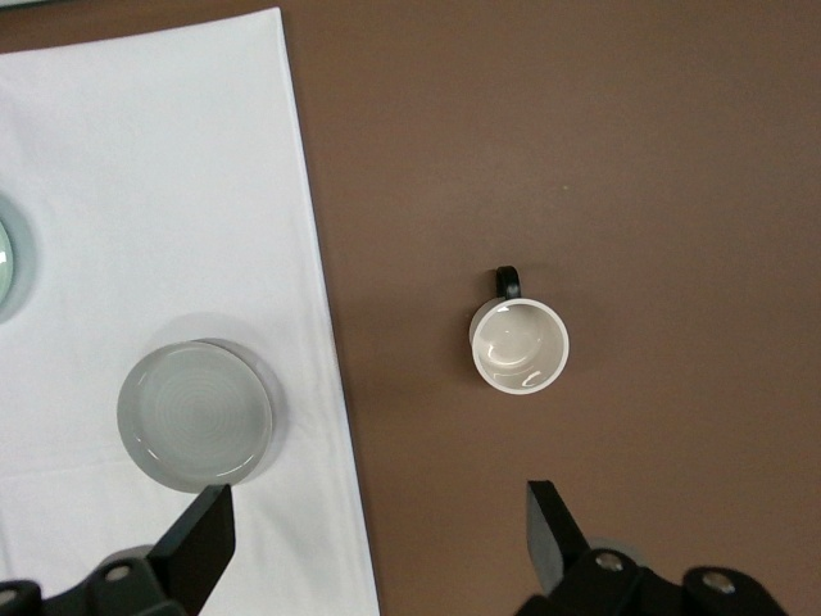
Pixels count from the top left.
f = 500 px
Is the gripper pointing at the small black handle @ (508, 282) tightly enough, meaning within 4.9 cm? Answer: No.
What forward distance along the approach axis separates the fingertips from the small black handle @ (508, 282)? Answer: 0.356 m forward.
